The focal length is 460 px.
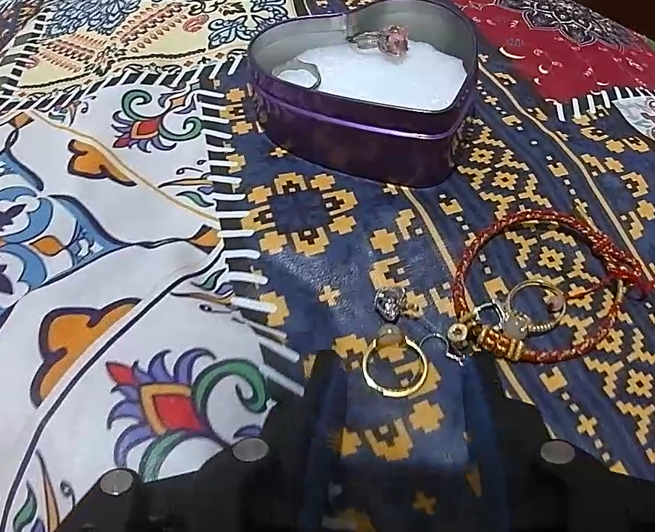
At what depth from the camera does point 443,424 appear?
11.5cm

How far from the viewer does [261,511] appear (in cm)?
6.9

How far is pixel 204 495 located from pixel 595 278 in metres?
0.137

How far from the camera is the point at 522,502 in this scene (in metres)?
0.062

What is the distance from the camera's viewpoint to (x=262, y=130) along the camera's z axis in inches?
7.61

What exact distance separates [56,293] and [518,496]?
129mm

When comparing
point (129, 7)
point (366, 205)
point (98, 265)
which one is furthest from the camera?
point (129, 7)

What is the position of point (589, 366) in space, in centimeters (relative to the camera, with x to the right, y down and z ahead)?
(7.8, 3.1, 11.9)

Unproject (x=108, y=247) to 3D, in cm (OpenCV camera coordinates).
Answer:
(-7.6, -0.6, 14.4)

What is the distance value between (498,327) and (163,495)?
103mm

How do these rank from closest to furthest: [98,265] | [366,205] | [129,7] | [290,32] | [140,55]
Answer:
[98,265] < [366,205] < [290,32] < [140,55] < [129,7]

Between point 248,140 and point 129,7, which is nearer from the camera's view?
point 248,140

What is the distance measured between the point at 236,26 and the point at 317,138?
0.380 ft

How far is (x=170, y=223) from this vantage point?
16.0cm

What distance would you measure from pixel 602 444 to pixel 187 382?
0.364 ft

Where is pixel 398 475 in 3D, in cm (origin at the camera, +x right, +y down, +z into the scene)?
(1.6, 5.2, 10.4)

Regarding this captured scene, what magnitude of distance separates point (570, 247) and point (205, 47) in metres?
0.205

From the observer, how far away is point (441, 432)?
11.4cm

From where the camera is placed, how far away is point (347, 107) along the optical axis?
15.0 centimetres

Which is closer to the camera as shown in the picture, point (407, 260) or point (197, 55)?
point (407, 260)

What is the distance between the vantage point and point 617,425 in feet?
0.345

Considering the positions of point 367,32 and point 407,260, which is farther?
point 367,32

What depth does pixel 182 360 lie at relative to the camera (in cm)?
11.0
